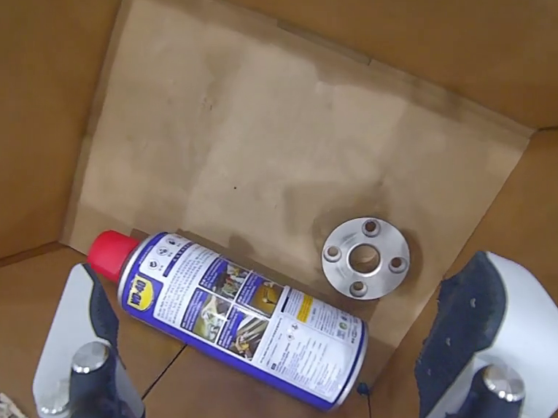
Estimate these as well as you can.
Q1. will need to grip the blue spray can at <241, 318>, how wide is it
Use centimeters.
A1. I'd estimate 5.9 cm.

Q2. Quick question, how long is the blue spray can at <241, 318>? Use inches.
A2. close to 7.6 in

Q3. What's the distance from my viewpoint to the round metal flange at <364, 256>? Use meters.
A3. 0.242 m.

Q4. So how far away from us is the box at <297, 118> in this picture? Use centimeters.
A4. Estimated at 23.6 cm.

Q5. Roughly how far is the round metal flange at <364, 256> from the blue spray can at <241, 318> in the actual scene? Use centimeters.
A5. Straight line: 9.5 cm.

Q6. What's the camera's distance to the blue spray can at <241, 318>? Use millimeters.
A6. Approximately 212 mm.

